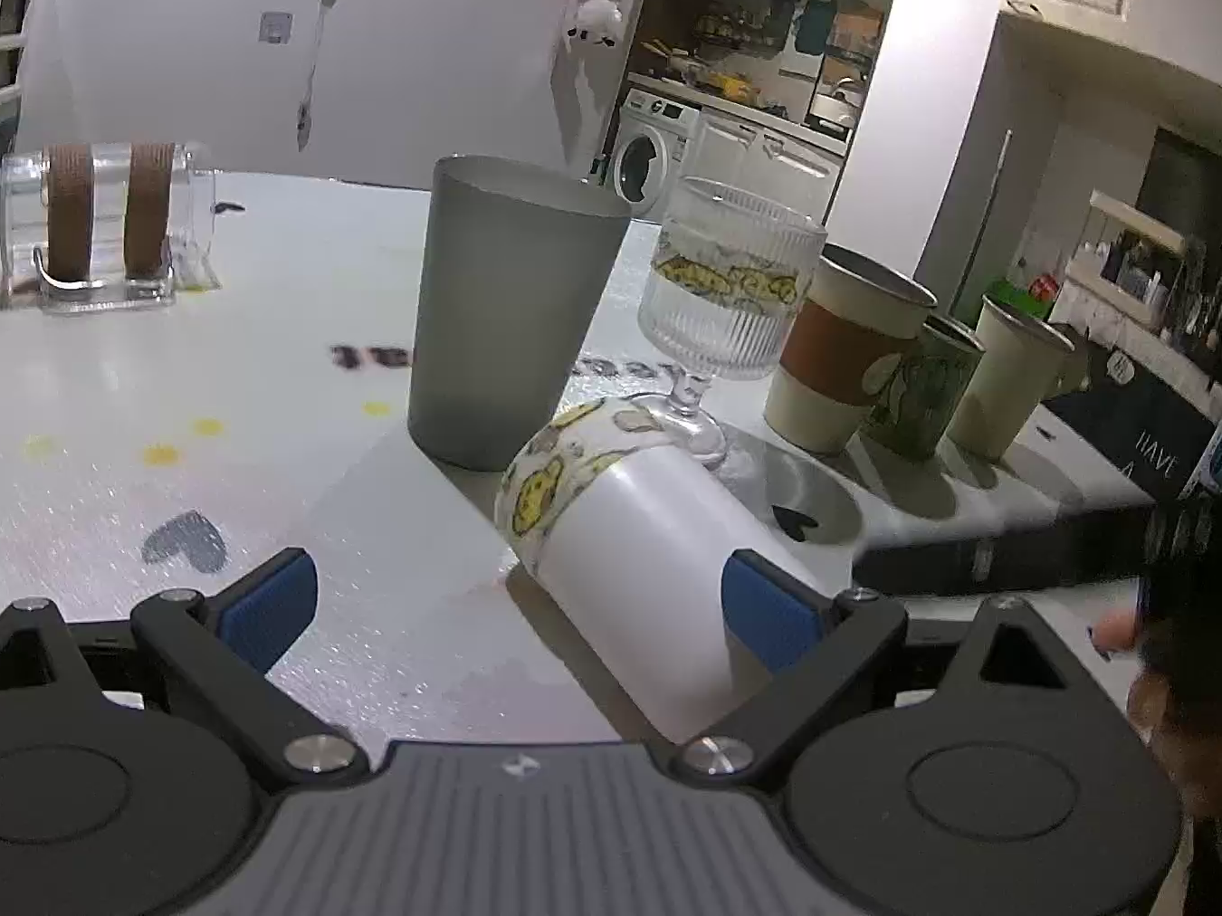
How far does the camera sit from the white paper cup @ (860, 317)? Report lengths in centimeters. It's about 30.6 centimeters away.
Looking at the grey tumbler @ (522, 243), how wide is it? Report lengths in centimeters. About 6.4 centimeters, judging by the image.
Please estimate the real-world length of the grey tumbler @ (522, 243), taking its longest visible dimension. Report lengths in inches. 5.0 inches, roughly.
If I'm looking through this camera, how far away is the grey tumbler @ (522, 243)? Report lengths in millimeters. The camera is 218 millimeters from the grey tumbler @ (522, 243).
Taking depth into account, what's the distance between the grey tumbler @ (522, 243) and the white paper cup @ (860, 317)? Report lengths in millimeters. Just about 191 millimeters.
